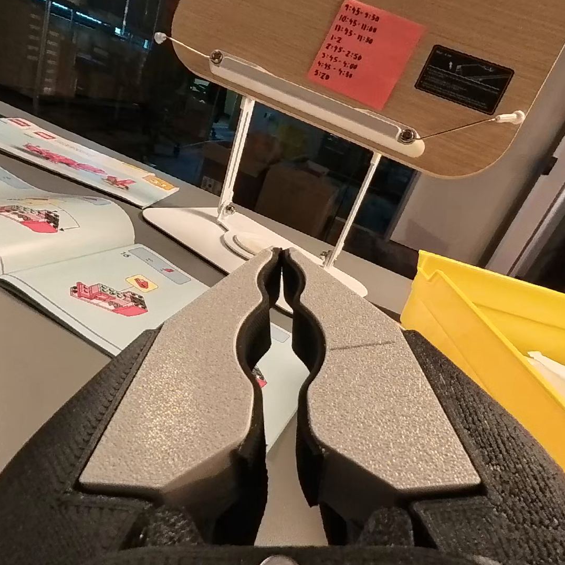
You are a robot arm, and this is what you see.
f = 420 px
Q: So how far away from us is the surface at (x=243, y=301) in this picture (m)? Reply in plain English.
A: Relative to the camera, the surface at (x=243, y=301) sits at a depth of 0.106 meters.
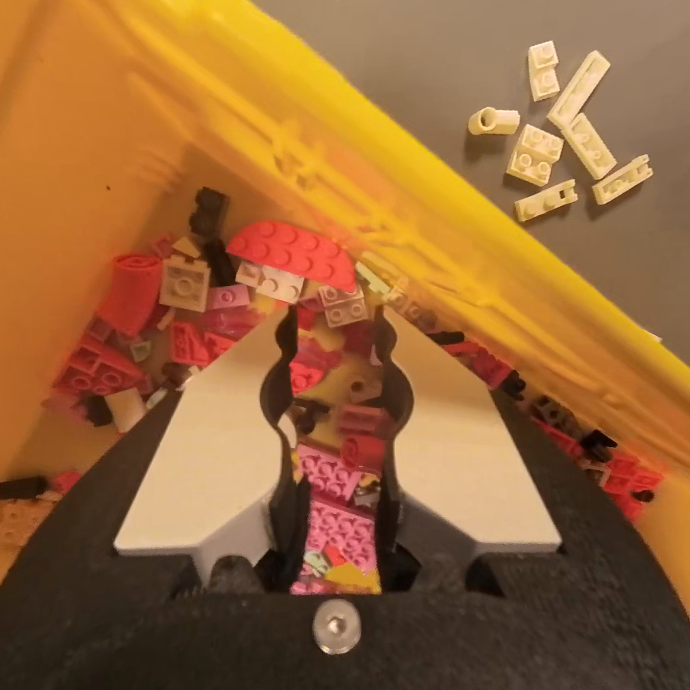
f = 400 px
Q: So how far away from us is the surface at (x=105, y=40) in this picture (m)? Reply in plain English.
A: Relative to the camera, the surface at (x=105, y=40) sits at a depth of 0.079 meters.
